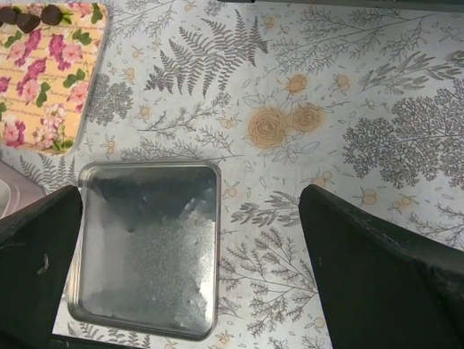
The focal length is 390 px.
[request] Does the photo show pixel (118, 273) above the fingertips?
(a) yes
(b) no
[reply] (b) no
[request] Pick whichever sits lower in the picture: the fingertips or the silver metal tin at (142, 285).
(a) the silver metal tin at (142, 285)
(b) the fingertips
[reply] (a) the silver metal tin at (142, 285)
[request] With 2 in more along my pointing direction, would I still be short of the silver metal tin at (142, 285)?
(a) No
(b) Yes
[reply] (b) Yes
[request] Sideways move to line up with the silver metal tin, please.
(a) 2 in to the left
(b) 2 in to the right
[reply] (a) 2 in to the left
